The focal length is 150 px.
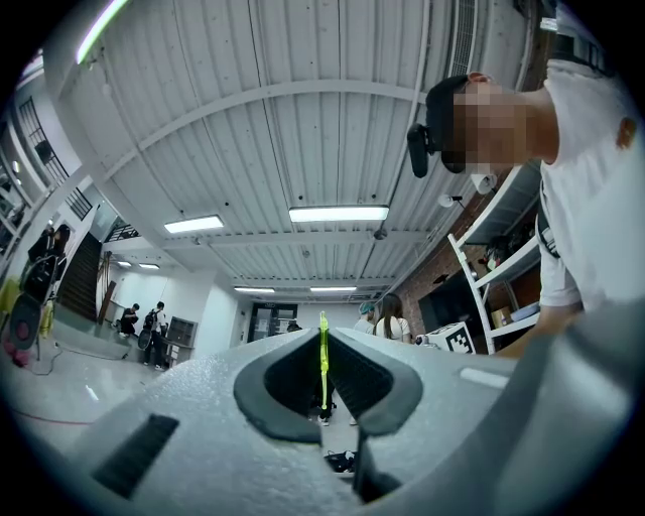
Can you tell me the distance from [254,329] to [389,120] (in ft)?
18.668

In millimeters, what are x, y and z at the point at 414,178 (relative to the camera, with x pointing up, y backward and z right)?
(1059, -1803, 1270)

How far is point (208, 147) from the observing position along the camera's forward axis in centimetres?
134.0

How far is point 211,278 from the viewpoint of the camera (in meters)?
3.576

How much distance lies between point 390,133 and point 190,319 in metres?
5.243

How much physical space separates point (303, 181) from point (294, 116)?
79.8 cm

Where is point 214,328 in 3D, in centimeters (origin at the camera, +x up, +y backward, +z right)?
(-195.0, -331.9, -289.9)

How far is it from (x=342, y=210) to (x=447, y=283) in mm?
1741

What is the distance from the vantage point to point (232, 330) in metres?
4.032

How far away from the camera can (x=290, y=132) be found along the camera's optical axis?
4.449 ft

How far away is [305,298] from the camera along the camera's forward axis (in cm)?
482.2

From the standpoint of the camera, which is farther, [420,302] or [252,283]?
[252,283]

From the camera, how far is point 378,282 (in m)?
4.371

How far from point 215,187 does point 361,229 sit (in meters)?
2.443

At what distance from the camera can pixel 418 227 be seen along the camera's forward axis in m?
2.614

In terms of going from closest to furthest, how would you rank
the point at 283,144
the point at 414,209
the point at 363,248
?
1. the point at 283,144
2. the point at 414,209
3. the point at 363,248

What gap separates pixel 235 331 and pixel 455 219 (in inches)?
242.26

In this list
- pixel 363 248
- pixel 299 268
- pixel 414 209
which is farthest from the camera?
pixel 299 268

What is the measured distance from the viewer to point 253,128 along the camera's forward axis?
126.4 centimetres

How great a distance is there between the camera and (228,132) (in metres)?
1.248

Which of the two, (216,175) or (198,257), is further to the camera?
(198,257)

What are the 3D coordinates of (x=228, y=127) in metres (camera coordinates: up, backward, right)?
(1.386, -1.201, -1.029)

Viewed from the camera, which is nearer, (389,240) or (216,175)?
(216,175)
